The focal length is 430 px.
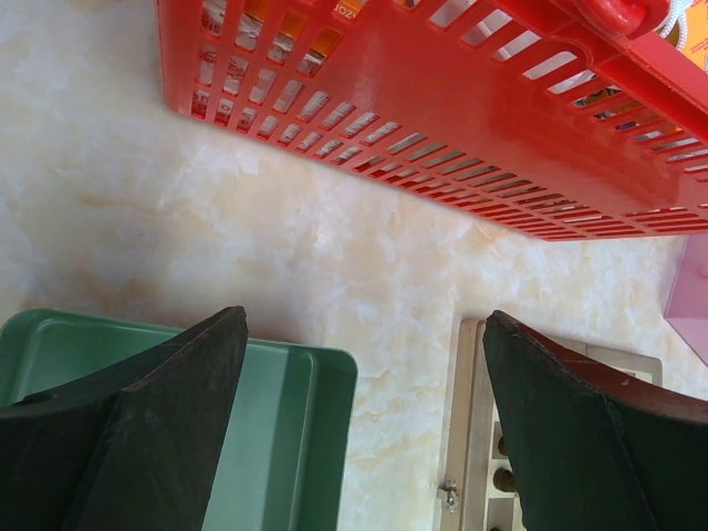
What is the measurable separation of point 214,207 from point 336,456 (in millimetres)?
183

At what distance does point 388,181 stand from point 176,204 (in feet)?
0.522

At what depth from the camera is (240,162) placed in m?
0.309

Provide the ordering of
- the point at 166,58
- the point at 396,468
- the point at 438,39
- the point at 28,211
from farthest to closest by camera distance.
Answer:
the point at 396,468
the point at 28,211
the point at 166,58
the point at 438,39

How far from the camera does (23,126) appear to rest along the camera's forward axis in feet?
0.818

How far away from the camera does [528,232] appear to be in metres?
0.419

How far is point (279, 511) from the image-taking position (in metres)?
0.293

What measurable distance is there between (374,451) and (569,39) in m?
0.298

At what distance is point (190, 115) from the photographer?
10.88 inches

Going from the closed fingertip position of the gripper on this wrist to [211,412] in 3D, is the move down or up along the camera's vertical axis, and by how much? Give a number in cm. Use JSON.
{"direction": "down", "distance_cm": 2.1}

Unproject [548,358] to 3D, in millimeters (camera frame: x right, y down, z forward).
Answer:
(43, 21, 99)

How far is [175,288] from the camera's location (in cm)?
27.9

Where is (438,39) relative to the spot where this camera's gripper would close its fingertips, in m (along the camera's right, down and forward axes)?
(0.029, -0.107, 0.016)

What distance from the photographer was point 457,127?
0.235 m

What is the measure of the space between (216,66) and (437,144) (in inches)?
5.16

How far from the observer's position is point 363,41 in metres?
0.175

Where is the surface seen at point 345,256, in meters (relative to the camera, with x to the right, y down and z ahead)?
(-0.011, -0.008, 0.342)

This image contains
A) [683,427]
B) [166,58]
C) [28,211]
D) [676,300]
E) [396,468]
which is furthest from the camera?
[676,300]

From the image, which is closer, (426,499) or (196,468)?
(196,468)

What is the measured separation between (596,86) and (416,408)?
268mm

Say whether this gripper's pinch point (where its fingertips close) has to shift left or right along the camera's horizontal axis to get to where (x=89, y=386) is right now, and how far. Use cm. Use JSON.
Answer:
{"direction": "left", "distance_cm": 5.3}

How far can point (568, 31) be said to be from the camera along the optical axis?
13.3cm

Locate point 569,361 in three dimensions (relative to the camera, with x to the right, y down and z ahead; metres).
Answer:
(0.047, 0.021, 0.097)

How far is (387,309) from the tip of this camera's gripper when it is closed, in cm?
20.7

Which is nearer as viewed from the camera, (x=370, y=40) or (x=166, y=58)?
(x=370, y=40)

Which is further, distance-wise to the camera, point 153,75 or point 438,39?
point 153,75

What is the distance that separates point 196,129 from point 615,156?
26.3cm
